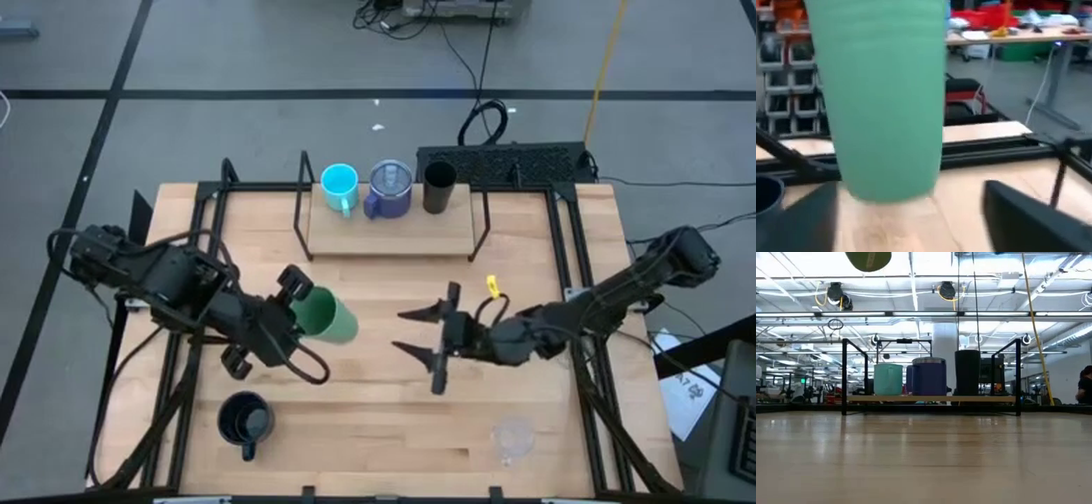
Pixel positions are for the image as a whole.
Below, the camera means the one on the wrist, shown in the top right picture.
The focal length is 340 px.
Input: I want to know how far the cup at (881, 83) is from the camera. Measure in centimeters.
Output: It's about 17 centimeters away.
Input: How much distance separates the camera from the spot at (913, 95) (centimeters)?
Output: Its depth is about 18 centimeters.
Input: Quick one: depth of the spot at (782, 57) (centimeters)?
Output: The depth is 197 centimeters.
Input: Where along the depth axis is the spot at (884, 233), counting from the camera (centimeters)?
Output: Around 48 centimeters.
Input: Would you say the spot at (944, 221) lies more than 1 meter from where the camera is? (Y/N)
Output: N
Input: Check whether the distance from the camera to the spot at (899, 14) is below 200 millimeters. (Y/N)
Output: Y
